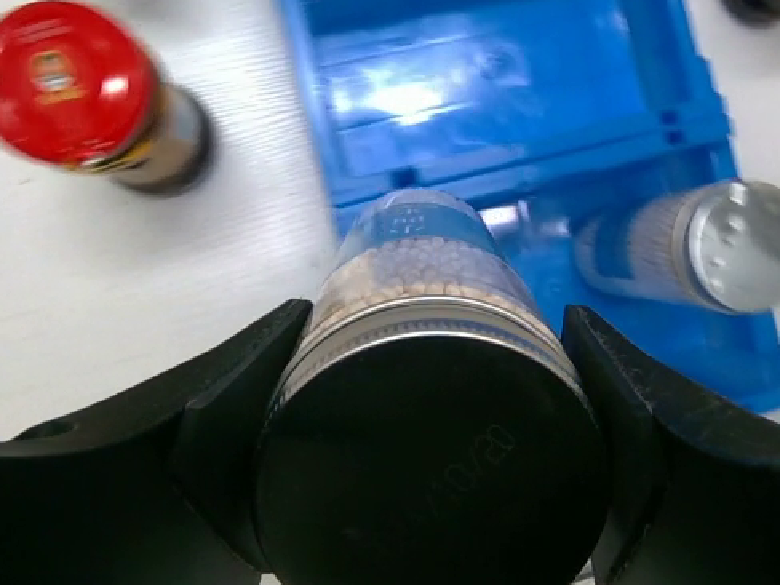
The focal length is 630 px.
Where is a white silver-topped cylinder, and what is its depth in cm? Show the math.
Position in the image: (723, 245)
Edges: (693, 191), (693, 302)
Size in pixels = 302 − 191 = 111 px
Actual size ≈ 5.0 cm
Depth = focal length × actual size ÷ size in pixels = 630 × 5.0 ÷ 111 = 28.4 cm
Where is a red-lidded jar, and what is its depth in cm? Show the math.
Position in the image: (69, 93)
Edges: (72, 170), (116, 25)
Size in pixels = √((116 − 72)² + (170 − 25)²) = 152 px
Actual size ≈ 6.1 cm
Depth = focal length × actual size ÷ size in pixels = 630 × 6.1 ÷ 152 = 25.3 cm
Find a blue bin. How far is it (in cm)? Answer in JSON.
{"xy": [493, 42], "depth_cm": 41.0}
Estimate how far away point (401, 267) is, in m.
0.120
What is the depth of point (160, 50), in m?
0.378
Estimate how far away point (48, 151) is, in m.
0.243
